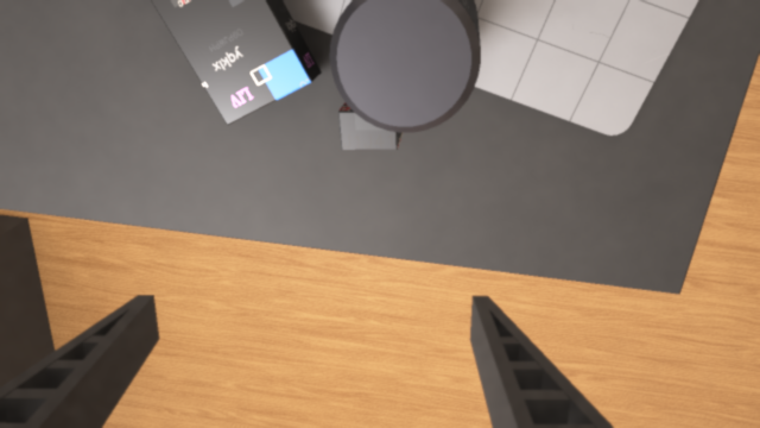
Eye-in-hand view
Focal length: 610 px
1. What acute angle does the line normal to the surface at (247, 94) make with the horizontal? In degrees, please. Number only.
90
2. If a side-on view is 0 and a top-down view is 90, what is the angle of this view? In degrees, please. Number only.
64
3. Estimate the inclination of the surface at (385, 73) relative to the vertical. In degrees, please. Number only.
90
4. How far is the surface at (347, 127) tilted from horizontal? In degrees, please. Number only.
1
